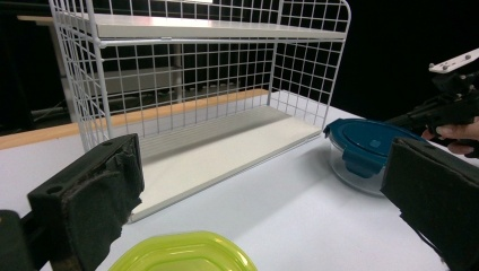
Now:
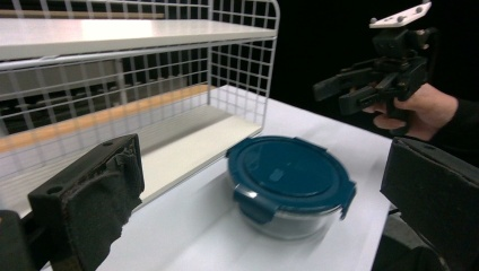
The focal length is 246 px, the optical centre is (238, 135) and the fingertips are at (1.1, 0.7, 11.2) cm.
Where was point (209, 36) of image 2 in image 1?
[277, 33]
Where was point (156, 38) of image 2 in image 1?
[228, 31]
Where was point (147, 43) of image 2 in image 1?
[221, 34]
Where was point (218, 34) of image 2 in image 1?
[286, 31]
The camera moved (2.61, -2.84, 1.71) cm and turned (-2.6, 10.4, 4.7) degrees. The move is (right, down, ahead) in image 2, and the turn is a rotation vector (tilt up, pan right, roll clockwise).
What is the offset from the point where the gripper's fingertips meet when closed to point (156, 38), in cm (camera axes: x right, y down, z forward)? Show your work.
Same point in image 1: (228, 31)
Lens distortion: small
Without the rotation = (228, 31) rotated by (2.6, -10.4, -4.7) degrees = (172, 18)
Shift in y = 18 - 38 = -20 px
Pixels from centre = 18 - 135 = -117 px
Depth = (focal length * move down - pixels from centre * move ahead) / shift = (246 * (-2.84) - (-117) * 1.71) / (-20) = (-698.64 - (-200.07)) / (-20) = -498.57 / (-20) = 24.9 cm
Right of the camera = (x - centre x) * depth / focal length = (156 - 238) * 24.9 / 246 = -8.3 cm
Down from the camera = (y - centre y) * depth / focal length = (38 - 135) * 24.9 / 246 = -9.8 cm
Offset = (right, down, depth) - fingertips = (-8.3, -9.8, 24.9) - (1.1, 0.7, 11.2) = (-9.4, -10.5, 13.7) cm
Between the fingers? no
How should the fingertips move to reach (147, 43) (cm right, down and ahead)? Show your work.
Same point in image 1: (221, 34)
Lens distortion: small
Without the rotation = (221, 34) rotated by (2.6, -10.4, -4.7) degrees = (165, 21)
Shift in y = 21 - 43 = -22 px
Pixels from centre = 21 - 135 = -114 px
Depth = (focal length * move down - pixels from centre * move ahead) / shift = (246 * (-2.84) - (-114) * 1.71) / (-22) = (-698.64 - (-194.94)) / (-22) = -503.7 / (-22) = 22.9 cm
Right of the camera = (x - centre x) * depth / focal length = (147 - 238) * 22.9 / 246 = -8.5 cm
Down from the camera = (y - centre y) * depth / focal length = (43 - 135) * 22.9 / 246 = -8.6 cm
Offset = (right, down, depth) - fingertips = (-8.5, -8.6, 22.9) - (1.1, 0.7, 11.2) = (-9.6, -9.3, 11.7) cm
Between the fingers? no
